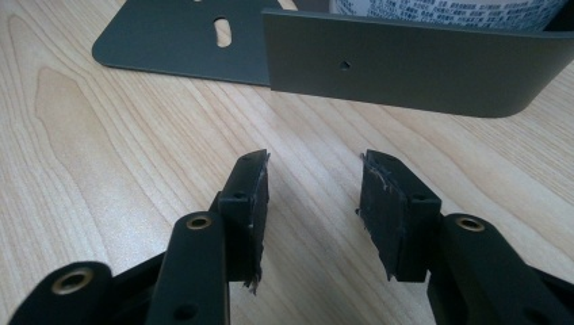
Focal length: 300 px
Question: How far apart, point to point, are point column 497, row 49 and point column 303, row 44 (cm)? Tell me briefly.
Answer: Around 6.7 centimeters, point to point.

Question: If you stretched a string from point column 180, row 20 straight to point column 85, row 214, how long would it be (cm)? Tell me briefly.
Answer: About 11.5 centimeters, straight-line.

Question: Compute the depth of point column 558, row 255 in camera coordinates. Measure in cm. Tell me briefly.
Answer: It's about 10.0 centimeters away.

